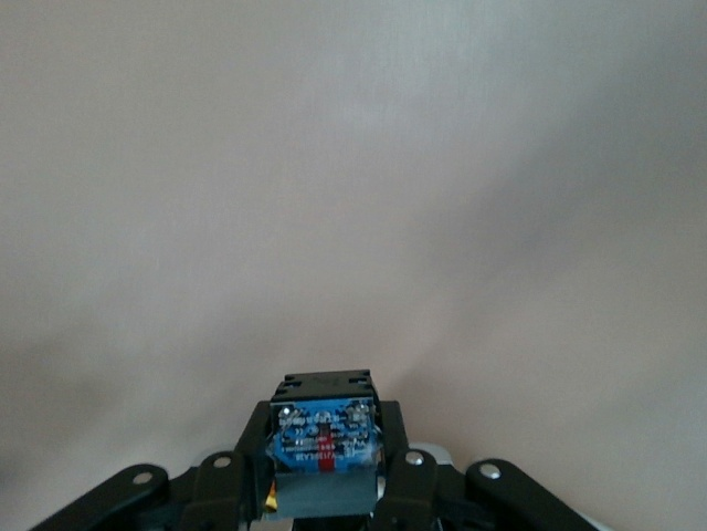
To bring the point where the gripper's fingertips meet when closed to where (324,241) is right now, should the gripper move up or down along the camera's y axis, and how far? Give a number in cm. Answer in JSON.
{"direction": "up", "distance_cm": 7.7}

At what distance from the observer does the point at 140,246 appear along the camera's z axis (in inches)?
11.29

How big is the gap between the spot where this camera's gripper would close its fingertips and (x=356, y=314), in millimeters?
138

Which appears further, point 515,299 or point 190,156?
point 515,299

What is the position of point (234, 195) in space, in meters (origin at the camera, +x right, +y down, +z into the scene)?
(-0.081, -0.048, 0.285)

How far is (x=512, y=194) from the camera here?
0.952 feet

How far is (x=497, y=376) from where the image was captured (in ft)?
1.013

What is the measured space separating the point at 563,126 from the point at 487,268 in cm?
10.7

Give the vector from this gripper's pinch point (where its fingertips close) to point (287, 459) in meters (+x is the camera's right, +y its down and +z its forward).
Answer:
(-0.010, 0.000, -0.032)

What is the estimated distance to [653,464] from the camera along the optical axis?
32.2cm

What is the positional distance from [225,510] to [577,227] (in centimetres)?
28.4

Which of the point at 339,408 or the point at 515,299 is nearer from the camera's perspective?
the point at 339,408

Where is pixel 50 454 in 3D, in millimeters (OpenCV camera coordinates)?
(-223, 136, 308)

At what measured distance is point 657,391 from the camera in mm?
314

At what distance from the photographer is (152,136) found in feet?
0.912

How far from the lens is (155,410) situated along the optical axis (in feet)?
0.992

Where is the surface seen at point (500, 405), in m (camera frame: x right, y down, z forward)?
(0.106, 0.101, 0.312)

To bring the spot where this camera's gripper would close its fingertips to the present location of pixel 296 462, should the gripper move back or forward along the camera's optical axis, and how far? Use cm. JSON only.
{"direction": "back", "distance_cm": 3.3}

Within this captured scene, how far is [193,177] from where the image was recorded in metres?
0.282

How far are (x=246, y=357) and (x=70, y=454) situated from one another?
0.493 feet

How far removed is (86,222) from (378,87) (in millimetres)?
213

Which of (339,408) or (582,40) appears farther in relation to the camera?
(582,40)

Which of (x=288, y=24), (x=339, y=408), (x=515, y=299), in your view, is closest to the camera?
(x=339, y=408)

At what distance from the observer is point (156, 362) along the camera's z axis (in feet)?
0.975

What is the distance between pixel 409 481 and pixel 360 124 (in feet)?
0.751

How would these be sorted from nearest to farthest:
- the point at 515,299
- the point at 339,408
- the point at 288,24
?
the point at 339,408
the point at 288,24
the point at 515,299

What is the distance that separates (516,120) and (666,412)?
243 mm
